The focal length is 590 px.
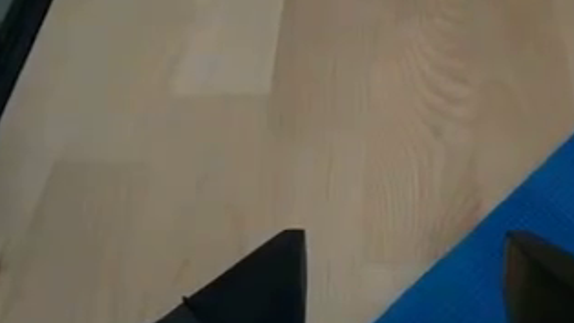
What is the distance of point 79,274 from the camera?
0.226 metres

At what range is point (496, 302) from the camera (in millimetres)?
197

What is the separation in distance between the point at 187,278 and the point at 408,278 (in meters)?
0.079

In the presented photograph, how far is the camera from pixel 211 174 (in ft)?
0.793

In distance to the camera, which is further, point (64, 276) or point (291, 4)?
point (291, 4)

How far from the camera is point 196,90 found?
0.266m

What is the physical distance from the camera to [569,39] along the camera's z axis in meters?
0.253

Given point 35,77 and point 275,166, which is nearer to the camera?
point 275,166

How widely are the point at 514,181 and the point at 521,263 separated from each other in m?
0.139

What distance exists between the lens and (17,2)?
1.026 ft

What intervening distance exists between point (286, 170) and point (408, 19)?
0.315ft

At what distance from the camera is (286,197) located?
0.231m

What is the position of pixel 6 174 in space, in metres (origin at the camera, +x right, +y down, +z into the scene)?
(-0.114, 0.005, 0.256)

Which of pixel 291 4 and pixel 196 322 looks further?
pixel 291 4

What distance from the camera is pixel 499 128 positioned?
0.234 metres

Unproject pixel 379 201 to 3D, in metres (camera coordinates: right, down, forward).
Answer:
(0.035, 0.015, 0.224)

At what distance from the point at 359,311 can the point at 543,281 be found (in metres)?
0.126

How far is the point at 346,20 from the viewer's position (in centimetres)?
27.6

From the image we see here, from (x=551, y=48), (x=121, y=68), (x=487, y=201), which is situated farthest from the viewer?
(x=121, y=68)

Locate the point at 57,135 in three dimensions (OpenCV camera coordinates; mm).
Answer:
(-96, -11, 263)

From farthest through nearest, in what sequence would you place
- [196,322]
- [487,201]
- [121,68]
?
[121,68] → [487,201] → [196,322]

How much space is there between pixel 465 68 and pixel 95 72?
0.545 feet
